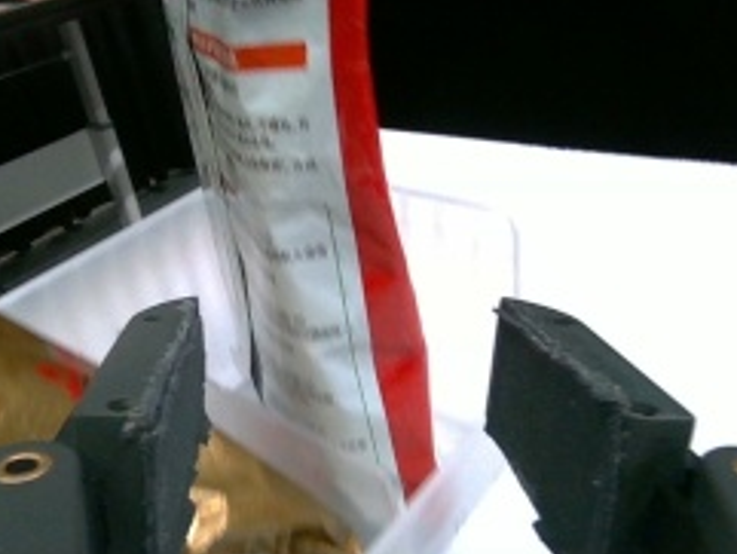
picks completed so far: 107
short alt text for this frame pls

Gripper jaws around a printed packet

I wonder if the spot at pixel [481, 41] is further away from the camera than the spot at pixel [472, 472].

yes

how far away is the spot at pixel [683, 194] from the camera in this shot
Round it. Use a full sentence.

In camera coordinates, the spot at pixel [683, 194] has a depth of 42 centimeters.

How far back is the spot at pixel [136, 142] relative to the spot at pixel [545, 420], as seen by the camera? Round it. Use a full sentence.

Compared with the spot at pixel [545, 420], the spot at pixel [136, 142] is farther from the lens by 202 centimeters.

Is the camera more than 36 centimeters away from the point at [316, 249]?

no

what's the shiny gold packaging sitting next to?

It's next to the translucent white plastic bin.

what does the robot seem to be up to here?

Picking or placing a packaged item

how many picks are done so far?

107 picks are done so far.

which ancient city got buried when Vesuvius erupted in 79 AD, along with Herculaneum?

Pompeii

